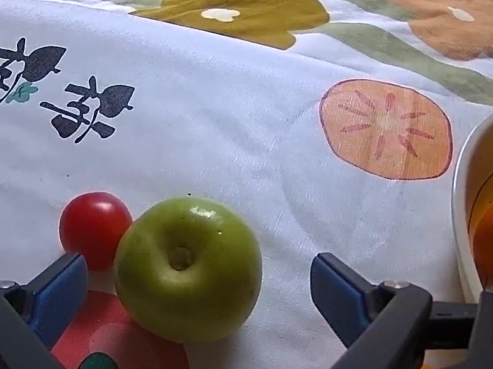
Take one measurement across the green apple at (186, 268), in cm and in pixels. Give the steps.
True span ≈ 4.8 cm
Edge pixels: (118, 246), (259, 293)
Span in pixels = √((259 − 118)² + (293 − 246)²) = 149 px
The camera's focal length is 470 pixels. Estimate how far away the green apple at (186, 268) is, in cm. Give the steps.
Depth = focal length × true span ÷ span in pixels = 470 × 4.8 ÷ 149 = 15.1 cm
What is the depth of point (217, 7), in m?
0.666
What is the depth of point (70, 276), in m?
0.119
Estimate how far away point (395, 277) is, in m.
0.185
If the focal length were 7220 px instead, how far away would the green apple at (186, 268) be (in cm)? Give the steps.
Depth = focal length × true span ÷ span in pixels = 7220 × 4.8 ÷ 149 = 232.6 cm
